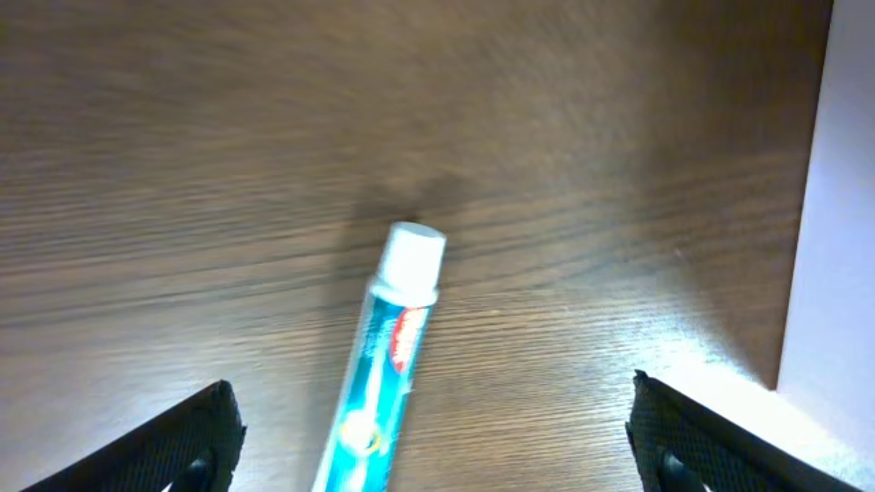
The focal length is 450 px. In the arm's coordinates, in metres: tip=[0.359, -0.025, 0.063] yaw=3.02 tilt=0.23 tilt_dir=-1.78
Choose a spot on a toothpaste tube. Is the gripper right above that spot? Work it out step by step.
Toothpaste tube: at (402, 293)
Spot straight below the gripper: (432, 304)
Gap right in the picture ≈ -0.010 m
Gap up in the picture ≈ 0.006 m
Picture right, in the arm's axes = (cos(yaw), sin(yaw)) = (cos(3.02), sin(3.02)) = (-0.993, 0.121)
Picture up, in the arm's axes = (-sin(yaw), cos(yaw)) = (-0.121, -0.993)
Move = gap right × picture right + gap up × picture up = -0.010 × (-0.993, 0.121) + 0.006 × (-0.121, -0.993) = (0.009, -0.007) m
Target = tip + move = (0.359, -0.025) + (0.009, -0.007) = (0.368, -0.032) m
Length of the move = √(0.009² + (-0.007)²) = 0.011 m
Lined up (within 0.02 m)? 0.011 < 0.02, so yes
